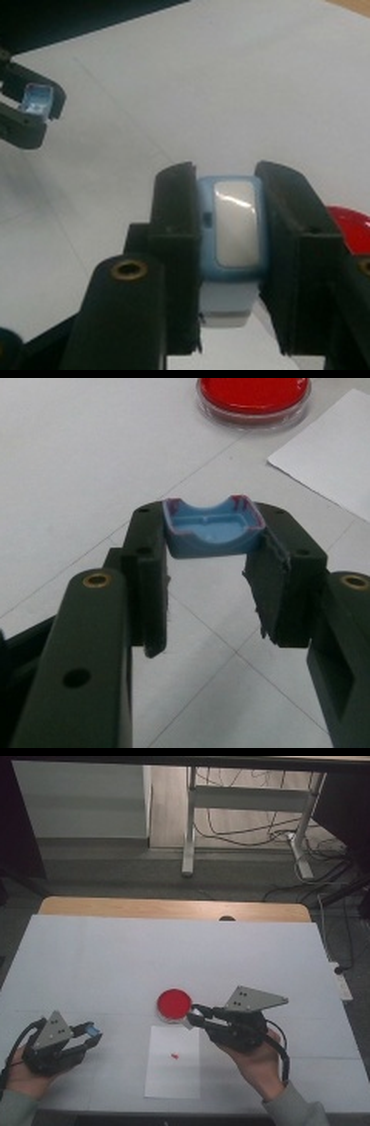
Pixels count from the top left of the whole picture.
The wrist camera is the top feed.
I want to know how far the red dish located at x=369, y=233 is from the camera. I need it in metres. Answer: 0.246
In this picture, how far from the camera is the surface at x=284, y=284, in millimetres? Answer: 80
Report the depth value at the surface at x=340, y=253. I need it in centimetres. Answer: 7.5
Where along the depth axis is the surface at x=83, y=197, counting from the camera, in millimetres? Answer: 309
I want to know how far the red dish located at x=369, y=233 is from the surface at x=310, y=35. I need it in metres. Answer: 0.280
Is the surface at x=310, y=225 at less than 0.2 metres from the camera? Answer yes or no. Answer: yes
